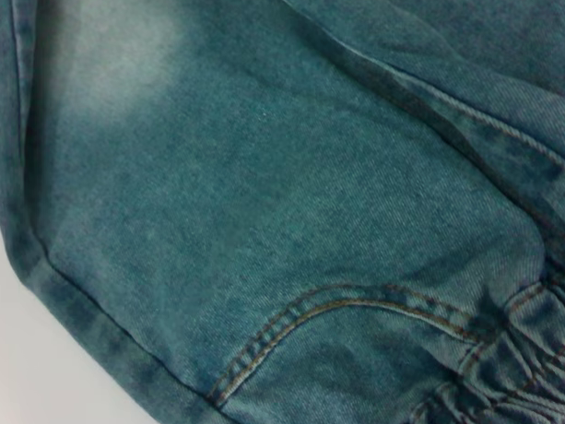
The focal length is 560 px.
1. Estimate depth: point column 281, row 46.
26.4 cm
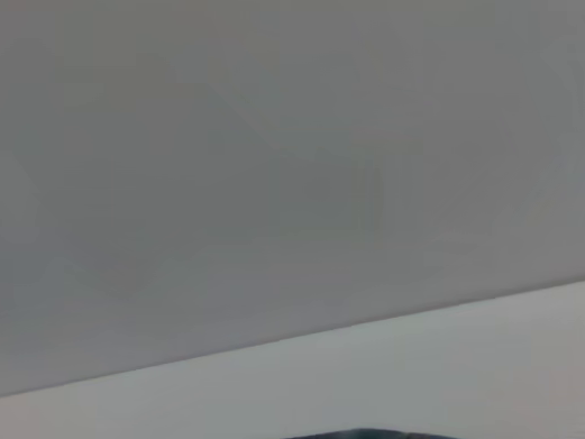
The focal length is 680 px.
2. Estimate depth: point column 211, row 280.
37.9 cm
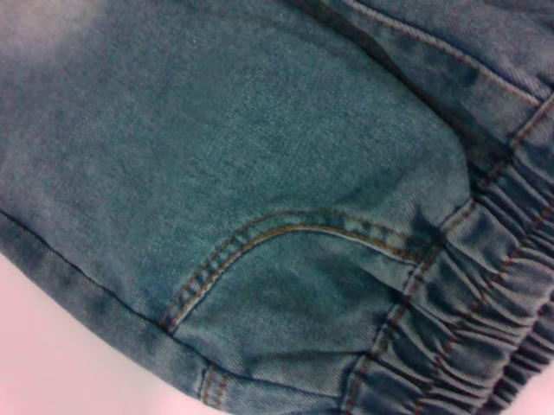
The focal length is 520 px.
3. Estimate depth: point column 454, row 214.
20.1 cm
